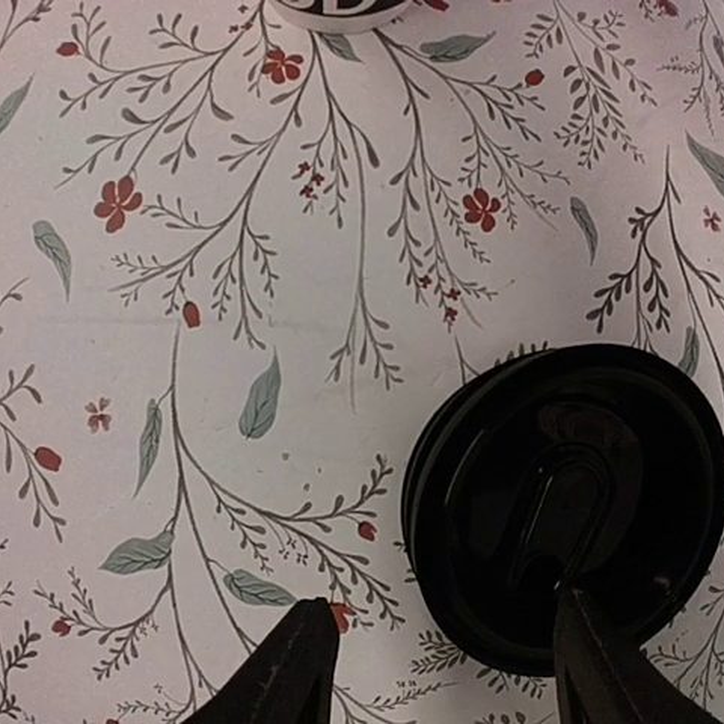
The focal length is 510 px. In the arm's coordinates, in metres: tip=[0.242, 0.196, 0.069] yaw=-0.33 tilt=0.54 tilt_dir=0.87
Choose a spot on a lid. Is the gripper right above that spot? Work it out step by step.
Lid: pixel (569, 504)
Spot straight below the gripper: (420, 578)
Offset right in the picture ~ 0.046 m
Offset up in the picture ~ 0.011 m
Picture right, in the arm's axes = (cos(yaw), sin(yaw)) = (cos(-0.33), sin(-0.33)) = (0.946, -0.324)
Picture up, in the arm's axes = (-sin(yaw), cos(yaw)) = (0.324, 0.946)
Move = offset right * picture right + offset up * picture up = 0.046 * (0.946, -0.324) + 0.011 * (0.324, 0.946) = (0.047, -0.004) m
New position = tip + move = (0.242, 0.196) + (0.047, -0.004) = (0.289, 0.192) m
Length of the move = sqrt(0.047**2 + (-0.004)**2) = 0.047 m
Lined up (within 0.02 m)? 0.047 >= 0.02, so no
